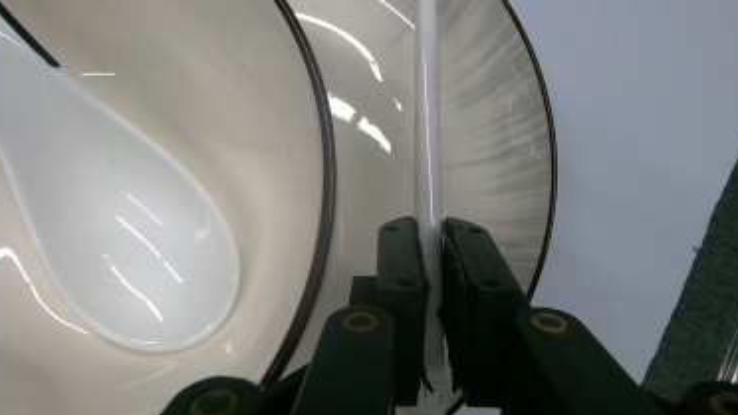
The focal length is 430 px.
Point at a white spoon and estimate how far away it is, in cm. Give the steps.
Pixel: (122, 247)
Opposite edges: (28, 221), (135, 130)
Span in pixels = √((135 - 28)² + (221 - 130)²) = 140 px
True span ≈ 3.2 cm
Distance from the camera = focal length × true span / span in pixels = 430 × 3.2 / 140 = 9.8 cm
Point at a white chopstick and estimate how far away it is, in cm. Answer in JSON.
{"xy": [429, 120], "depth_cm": 10.1}
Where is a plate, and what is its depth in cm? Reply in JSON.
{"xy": [508, 130], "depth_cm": 12.7}
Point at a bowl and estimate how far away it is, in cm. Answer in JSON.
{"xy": [219, 90], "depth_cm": 11.3}
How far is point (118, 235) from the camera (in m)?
0.103
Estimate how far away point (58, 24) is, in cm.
10.0
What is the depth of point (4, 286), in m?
0.105
